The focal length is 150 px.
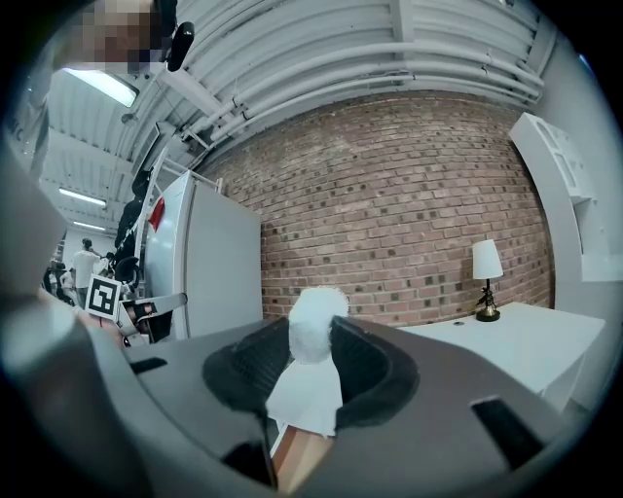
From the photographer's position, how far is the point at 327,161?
0.941 metres

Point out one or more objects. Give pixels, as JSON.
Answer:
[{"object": "ribbed industrial ceiling", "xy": [389, 30]}]

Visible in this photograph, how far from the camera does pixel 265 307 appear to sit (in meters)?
0.940

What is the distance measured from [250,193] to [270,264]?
632mm

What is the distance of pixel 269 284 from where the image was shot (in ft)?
3.135

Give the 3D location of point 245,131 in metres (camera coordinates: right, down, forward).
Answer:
(-0.701, -1.235, 1.277)

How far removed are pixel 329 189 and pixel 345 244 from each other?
1.228 feet

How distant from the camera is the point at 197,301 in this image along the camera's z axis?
0.482 metres

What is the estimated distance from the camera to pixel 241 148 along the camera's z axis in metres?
1.320

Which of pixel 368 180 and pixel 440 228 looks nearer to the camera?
pixel 440 228

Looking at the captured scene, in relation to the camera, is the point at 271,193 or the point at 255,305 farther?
the point at 271,193

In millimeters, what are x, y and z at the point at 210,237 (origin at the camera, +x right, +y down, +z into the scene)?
(-452, -38, 591)

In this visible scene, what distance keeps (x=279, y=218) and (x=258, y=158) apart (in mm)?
694

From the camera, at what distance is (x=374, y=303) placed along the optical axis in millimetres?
720

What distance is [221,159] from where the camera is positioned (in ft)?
4.698

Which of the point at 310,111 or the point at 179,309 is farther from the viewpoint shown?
the point at 310,111

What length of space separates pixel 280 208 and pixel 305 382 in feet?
3.167

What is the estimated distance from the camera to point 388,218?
2.488 ft
